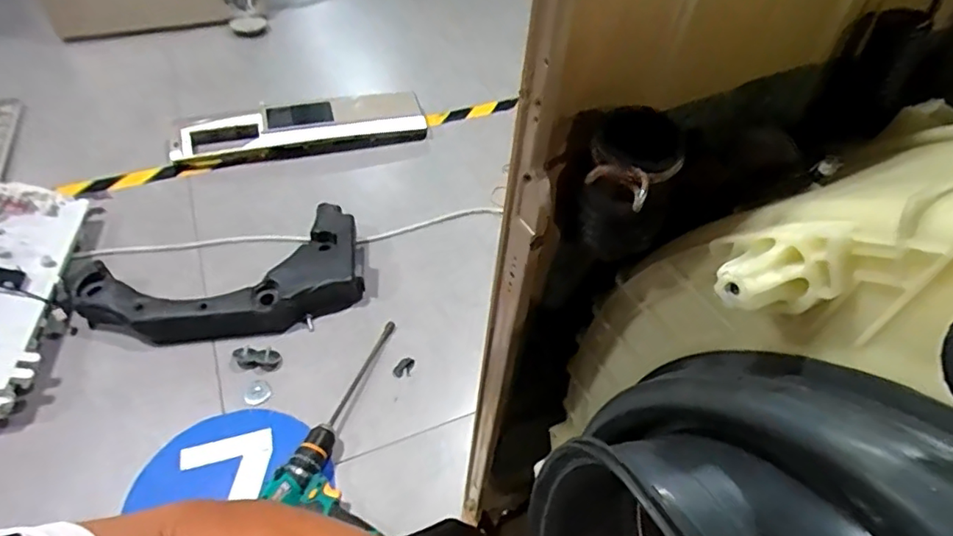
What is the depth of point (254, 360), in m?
0.97
